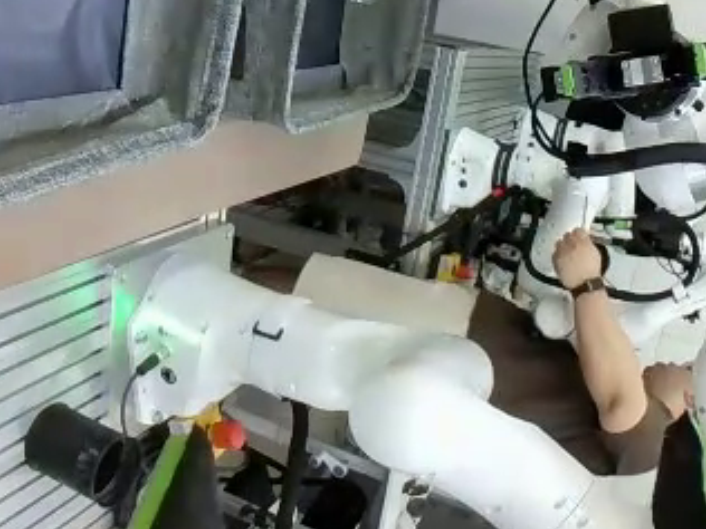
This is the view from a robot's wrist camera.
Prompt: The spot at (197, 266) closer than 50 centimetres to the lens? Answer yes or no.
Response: No.

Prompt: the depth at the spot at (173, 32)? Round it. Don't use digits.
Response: Fifty-seven centimetres.

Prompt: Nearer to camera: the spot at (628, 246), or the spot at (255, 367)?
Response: The spot at (255, 367).

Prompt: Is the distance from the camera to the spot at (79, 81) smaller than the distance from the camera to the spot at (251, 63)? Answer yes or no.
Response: Yes.

